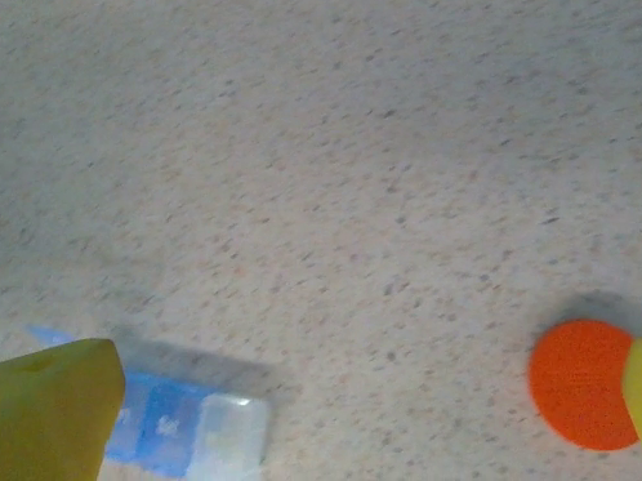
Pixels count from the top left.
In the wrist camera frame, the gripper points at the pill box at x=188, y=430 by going down.
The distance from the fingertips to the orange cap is 6.1 inches.
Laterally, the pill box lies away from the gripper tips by 3.4 inches to the left.
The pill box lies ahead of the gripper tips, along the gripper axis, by 3.7 inches.
